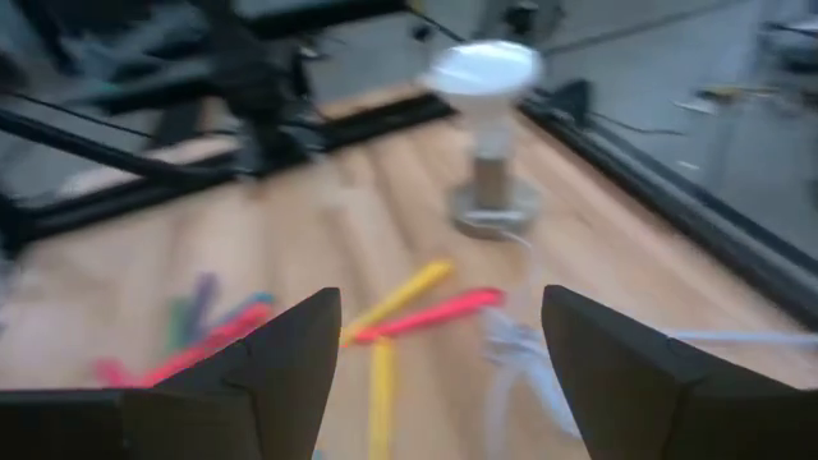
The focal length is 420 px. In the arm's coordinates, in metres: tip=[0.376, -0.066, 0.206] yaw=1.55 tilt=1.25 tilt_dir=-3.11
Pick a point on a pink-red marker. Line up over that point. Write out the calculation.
Pink-red marker: at (481, 298)
Spot straight below the gripper: below the picture
Error right in the picture ≈ 0.024 m
Error up in the picture ≈ 0.177 m
Picture right, in the arm's axes = (cos(yaw), sin(yaw)) = (cos(1.55), sin(1.55)) = (0.021, 1.000)
Picture up, in the arm's axes = (-sin(yaw), cos(yaw)) = (-1.000, 0.021)
Move = error right × picture right + error up × picture up = 0.024 × (0.021, 1.000) + 0.177 × (-1.000, 0.021) = (-0.176, 0.028) m
Target = tip + move = (0.376, -0.066) + (-0.176, 0.028) = (0.200, -0.038) m
Length of the move = √((-0.176)² + 0.028²) = 0.178 m
Lined up before the move (within 0.02 m)? 0.178 ≥ 0.02, so no
